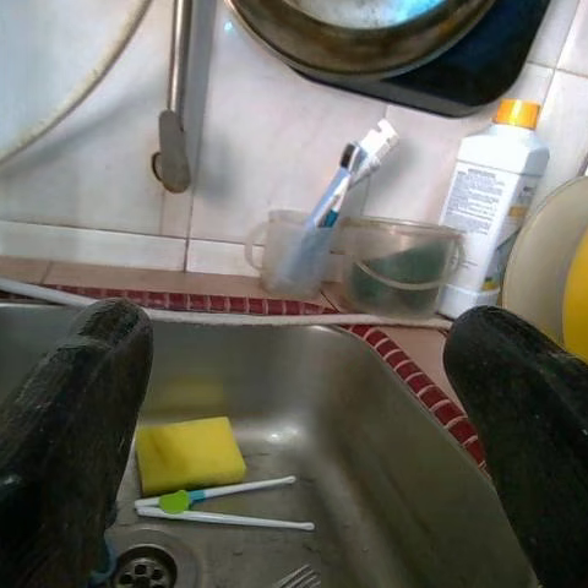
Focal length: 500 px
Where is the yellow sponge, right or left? Left.
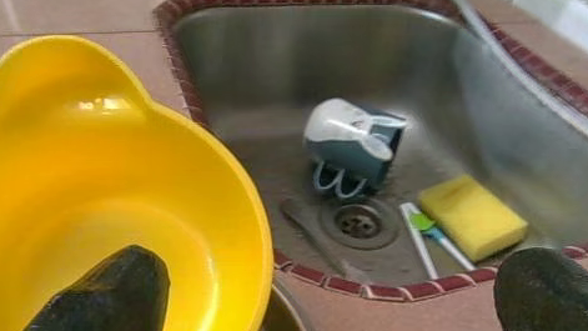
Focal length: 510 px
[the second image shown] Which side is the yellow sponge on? Right.
